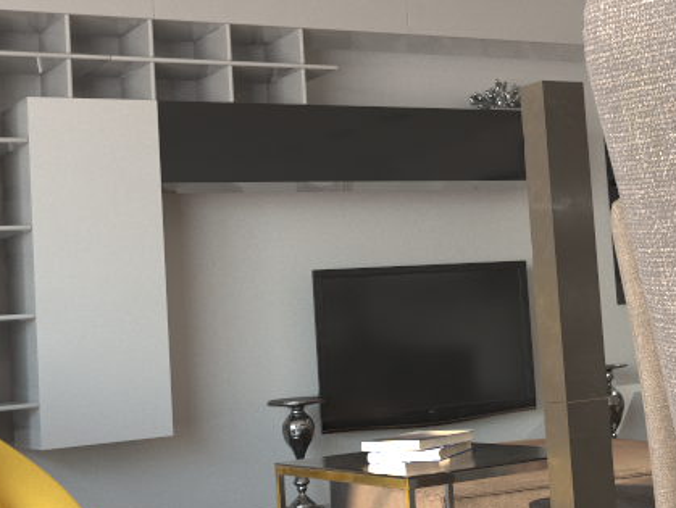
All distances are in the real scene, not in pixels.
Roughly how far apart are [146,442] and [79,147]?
1.24m

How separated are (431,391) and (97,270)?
166 centimetres

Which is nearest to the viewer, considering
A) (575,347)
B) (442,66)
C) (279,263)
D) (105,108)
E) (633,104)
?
(633,104)

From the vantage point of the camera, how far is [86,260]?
5411mm

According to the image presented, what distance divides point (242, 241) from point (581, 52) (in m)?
1.92

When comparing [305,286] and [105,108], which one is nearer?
[105,108]

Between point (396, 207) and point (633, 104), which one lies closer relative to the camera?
point (633, 104)

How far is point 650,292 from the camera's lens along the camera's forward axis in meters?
0.49

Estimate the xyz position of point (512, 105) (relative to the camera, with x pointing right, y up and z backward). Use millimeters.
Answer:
(797, 680, -6442)

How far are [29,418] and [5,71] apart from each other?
4.37ft

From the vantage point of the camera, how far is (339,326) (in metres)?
6.14

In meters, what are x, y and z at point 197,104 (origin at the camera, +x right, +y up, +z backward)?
(-0.54, 0.59, -5.65)

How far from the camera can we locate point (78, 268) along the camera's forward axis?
17.7 feet

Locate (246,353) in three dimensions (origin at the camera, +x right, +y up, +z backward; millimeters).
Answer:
(-377, -416, -6079)

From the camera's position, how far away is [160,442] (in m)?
5.89

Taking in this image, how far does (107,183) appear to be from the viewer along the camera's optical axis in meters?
5.47

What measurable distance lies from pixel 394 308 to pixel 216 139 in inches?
45.6

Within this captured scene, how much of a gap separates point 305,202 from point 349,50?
0.73 metres

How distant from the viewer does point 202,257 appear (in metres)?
6.03

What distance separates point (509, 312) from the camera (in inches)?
257

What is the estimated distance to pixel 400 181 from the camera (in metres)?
6.05

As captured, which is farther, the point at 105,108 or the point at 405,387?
the point at 405,387

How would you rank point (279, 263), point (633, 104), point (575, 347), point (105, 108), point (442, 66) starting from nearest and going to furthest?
point (633, 104), point (575, 347), point (105, 108), point (279, 263), point (442, 66)
